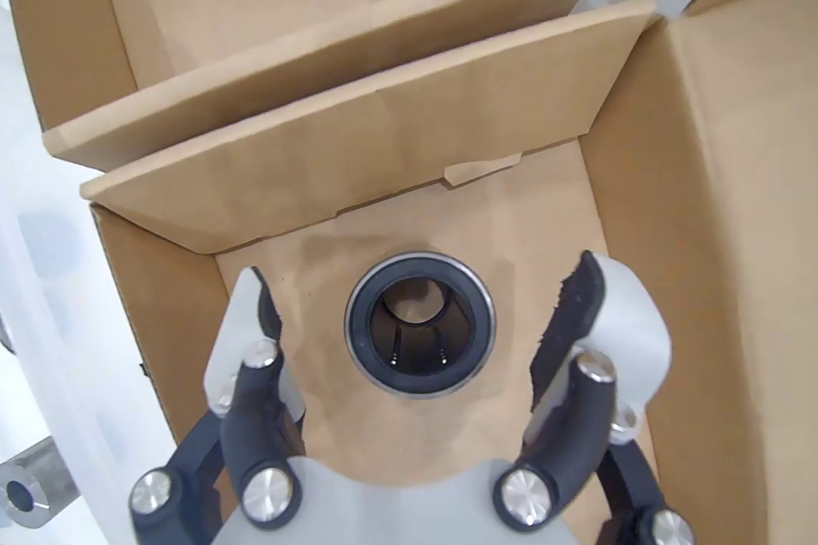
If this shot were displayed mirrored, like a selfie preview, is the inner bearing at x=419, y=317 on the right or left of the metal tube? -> left
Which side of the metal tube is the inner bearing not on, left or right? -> left
